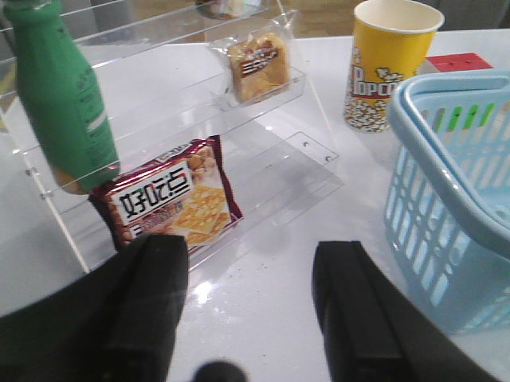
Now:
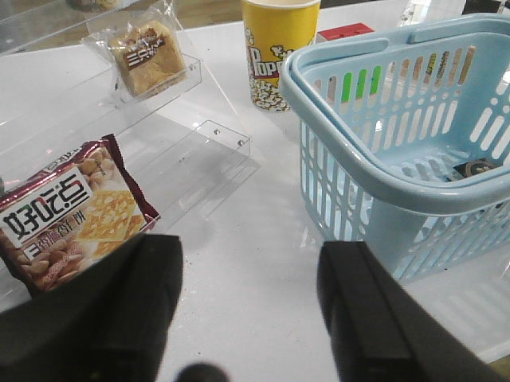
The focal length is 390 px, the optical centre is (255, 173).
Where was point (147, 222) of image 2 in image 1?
[232, 221]
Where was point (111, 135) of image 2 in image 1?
[218, 136]
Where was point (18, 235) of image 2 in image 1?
[128, 214]
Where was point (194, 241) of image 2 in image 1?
[270, 247]
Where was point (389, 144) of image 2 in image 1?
[485, 184]
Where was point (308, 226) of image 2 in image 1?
[385, 253]
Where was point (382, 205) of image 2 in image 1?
[479, 249]
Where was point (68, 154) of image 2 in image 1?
[179, 148]
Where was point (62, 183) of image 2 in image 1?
[171, 174]
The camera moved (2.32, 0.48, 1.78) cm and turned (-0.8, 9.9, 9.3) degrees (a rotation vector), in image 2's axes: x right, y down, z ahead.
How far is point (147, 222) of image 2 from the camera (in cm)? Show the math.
Match in image 1: (232, 221)
Lens distortion: small
With the camera's turn undone = (232, 221) rotated by (0.8, -9.9, -9.3) degrees = (171, 225)
Shift in x = 171 - 147 = 24 px
Pixels from centre = 171 - 255 = -84 px
Depth = (focal length * move right - pixels from centre * move ahead) / shift = (390 * 2.32 - (-84) * 1.78) / 24 = (904.8 - (-149.52)) / 24 = 1054.32 / 24 = 43.9 cm
